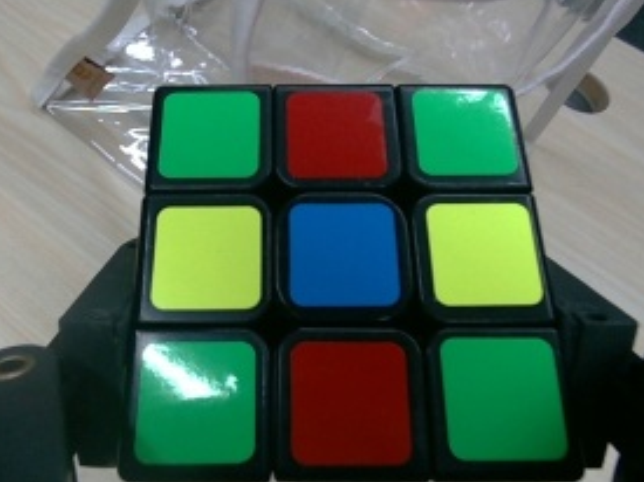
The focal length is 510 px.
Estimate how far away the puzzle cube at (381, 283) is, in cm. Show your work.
Actual size ≈ 5.2 cm
Edges: (139, 283), (546, 283)
Apparent size = 546 - 139 = 407 px
Depth = focal length · actual size / apparent size = 510 · 5.2 / 407 = 6.5 cm
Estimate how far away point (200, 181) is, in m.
0.068
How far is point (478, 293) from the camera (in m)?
0.063
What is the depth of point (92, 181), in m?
0.274
